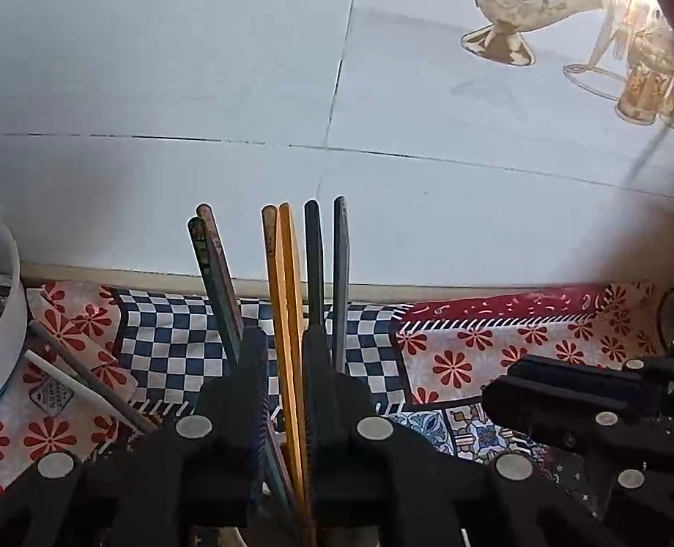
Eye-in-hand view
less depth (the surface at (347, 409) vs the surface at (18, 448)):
The surface at (347, 409).
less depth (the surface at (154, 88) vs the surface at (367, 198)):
The surface at (154, 88).
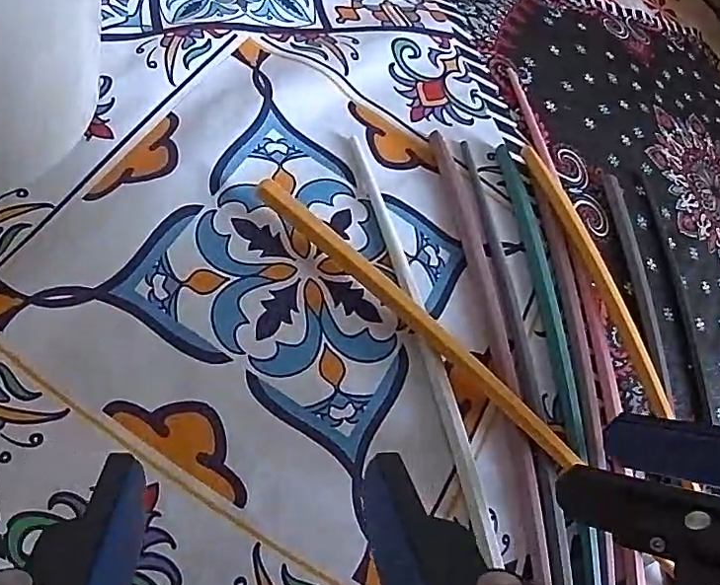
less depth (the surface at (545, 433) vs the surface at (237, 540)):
The surface at (237, 540).
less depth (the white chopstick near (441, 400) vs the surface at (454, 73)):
The white chopstick near (441, 400).
